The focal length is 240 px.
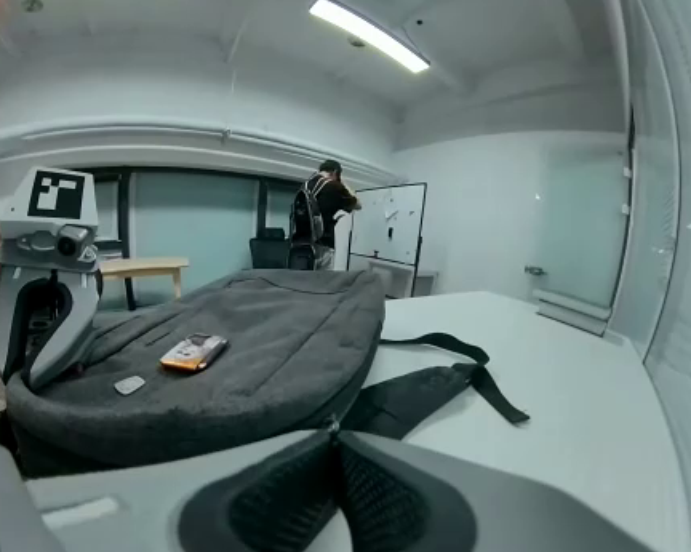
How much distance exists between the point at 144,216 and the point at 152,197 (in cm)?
24.8

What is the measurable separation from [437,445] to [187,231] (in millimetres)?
3348

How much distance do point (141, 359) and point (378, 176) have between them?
381.1 cm

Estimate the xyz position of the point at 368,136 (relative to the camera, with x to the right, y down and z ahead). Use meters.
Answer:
(0.362, -2.150, 3.550)

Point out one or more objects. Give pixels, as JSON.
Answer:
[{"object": "person", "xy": [322, 208]}]

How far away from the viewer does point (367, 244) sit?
3.36 m

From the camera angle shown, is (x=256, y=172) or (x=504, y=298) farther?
(x=256, y=172)

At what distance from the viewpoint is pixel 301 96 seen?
2.88 m

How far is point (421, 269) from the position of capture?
315.1 cm

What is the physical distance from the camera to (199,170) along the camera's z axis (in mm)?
2684

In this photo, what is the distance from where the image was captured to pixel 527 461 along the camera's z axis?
0.13 meters

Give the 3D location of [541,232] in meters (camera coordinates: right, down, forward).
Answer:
(2.009, -0.503, 2.139)

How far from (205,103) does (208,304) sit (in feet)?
10.31

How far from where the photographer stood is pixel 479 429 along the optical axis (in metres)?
0.17

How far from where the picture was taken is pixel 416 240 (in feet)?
8.81

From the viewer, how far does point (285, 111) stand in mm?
2802

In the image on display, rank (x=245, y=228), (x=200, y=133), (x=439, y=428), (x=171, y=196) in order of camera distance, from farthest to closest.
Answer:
(x=245, y=228), (x=171, y=196), (x=200, y=133), (x=439, y=428)
